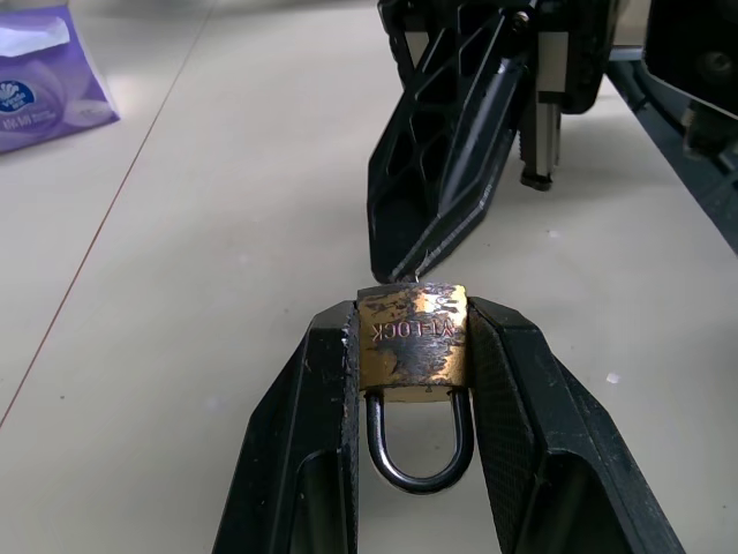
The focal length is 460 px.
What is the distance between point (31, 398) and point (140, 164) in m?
0.18

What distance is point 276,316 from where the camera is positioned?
0.23m

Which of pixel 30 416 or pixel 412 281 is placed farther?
pixel 30 416

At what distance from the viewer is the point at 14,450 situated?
19.5 cm

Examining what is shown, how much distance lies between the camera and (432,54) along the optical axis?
0.352 ft

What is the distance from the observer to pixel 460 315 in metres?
0.09

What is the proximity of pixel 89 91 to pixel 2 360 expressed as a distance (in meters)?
0.22

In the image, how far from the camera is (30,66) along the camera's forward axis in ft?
1.00

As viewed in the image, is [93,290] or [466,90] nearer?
[466,90]

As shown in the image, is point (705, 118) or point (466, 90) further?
point (705, 118)

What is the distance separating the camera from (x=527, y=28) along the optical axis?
10.6 centimetres

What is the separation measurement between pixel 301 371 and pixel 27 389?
0.21m

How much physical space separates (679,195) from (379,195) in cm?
26.9

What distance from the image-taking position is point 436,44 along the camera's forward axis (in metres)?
0.11

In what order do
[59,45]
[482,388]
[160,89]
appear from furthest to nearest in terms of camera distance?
[160,89] → [59,45] → [482,388]

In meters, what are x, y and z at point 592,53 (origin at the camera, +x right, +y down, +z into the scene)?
(0.054, -0.055, 0.109)

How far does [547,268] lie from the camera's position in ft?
0.80

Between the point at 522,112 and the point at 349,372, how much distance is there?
3.49 inches

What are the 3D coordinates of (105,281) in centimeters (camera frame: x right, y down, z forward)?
(-15.0, 0.1, 25.6)

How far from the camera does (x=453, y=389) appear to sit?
0.09 metres

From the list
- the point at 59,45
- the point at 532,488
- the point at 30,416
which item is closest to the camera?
the point at 532,488

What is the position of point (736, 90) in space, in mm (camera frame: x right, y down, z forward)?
(97, -50, 118)

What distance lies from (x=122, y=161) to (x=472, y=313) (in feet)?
1.07
